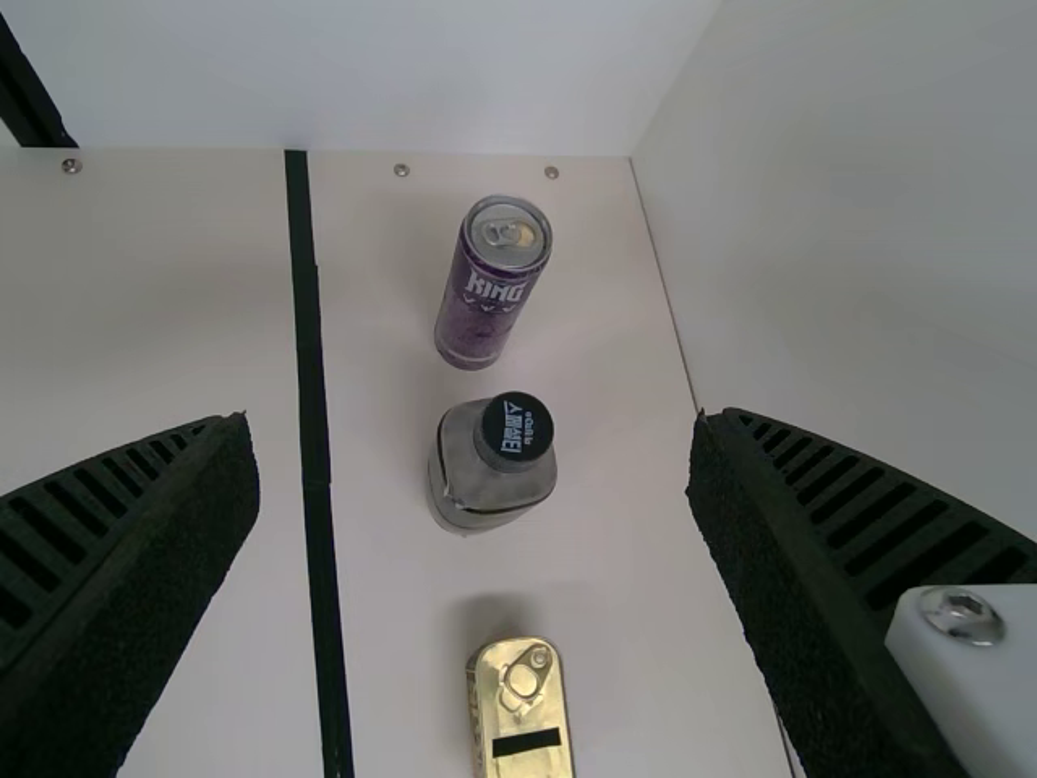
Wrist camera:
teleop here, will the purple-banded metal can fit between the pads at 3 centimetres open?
no
